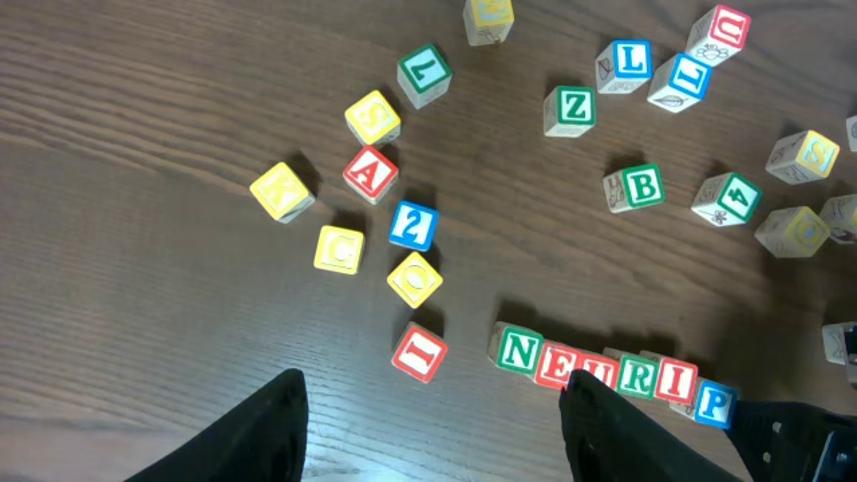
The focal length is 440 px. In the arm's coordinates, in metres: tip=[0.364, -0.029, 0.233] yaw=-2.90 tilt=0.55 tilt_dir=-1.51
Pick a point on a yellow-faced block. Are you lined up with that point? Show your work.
Yellow-faced block: at (415, 280)
Spot straight below the gripper: (394, 312)
Offset right in the image ≈ 0.013 m
Offset up in the image ≈ 0.025 m
Image right, in the arm's axes = (cos(yaw), sin(yaw)) = (cos(-2.90), sin(-2.90)) = (-0.971, -0.239)
Image up, in the arm's axes = (-sin(yaw), cos(yaw)) = (0.239, -0.971)
Move = offset right × image right + offset up × image up = 0.013 × (-0.971, -0.239) + 0.025 × (0.239, -0.971) = (-0.007, -0.027) m
Goal = tip + move = (0.364, -0.029) + (-0.007, -0.027) = (0.357, -0.056) m
Length of the move = √((-0.007)² + (-0.027)²) = 0.028 m
Lined up (within 0.02 m)? 0.028 ≥ 0.02, so no
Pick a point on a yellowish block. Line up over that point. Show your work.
Yellowish block: at (372, 119)
Spot straight below the gripper: (394, 312)
Offset right in the image ≈ -0.019 m
Offset up in the image ≈ 0.139 m
Image right, in the arm's axes = (cos(yaw), sin(yaw)) = (cos(-2.90), sin(-2.90)) = (-0.971, -0.239)
Image up, in the arm's axes = (-sin(yaw), cos(yaw)) = (0.239, -0.971)
Move = offset right × image right + offset up × image up = -0.019 × (-0.971, -0.239) + 0.139 × (0.239, -0.971) = (0.052, -0.130) m
Goal = tip + move = (0.364, -0.029) + (0.052, -0.130) = (0.416, -0.159) m
Length of the move = √(0.052² + (-0.130)²) = 0.140 m
Lined up already (within 0.02 m)? 0.140 ≥ 0.02, so no
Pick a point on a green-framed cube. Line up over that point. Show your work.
Green-framed cube: at (423, 75)
Spot straight below the gripper: (394, 312)
Offset right in the image ≈ 0.017 m
Offset up in the image ≈ 0.173 m
Image right, in the arm's axes = (cos(yaw), sin(yaw)) = (cos(-2.90), sin(-2.90)) = (-0.971, -0.239)
Image up, in the arm's axes = (-sin(yaw), cos(yaw)) = (0.239, -0.971)
Move = offset right × image right + offset up × image up = 0.017 × (-0.971, -0.239) + 0.173 × (0.239, -0.971) = (0.025, -0.172) m
Goal = tip + move = (0.364, -0.029) + (0.025, -0.172) = (0.389, -0.201) m
Length of the move = √(0.025² + (-0.172)²) = 0.174 m
Lined up already (within 0.02 m)? 0.174 ≥ 0.02, so no
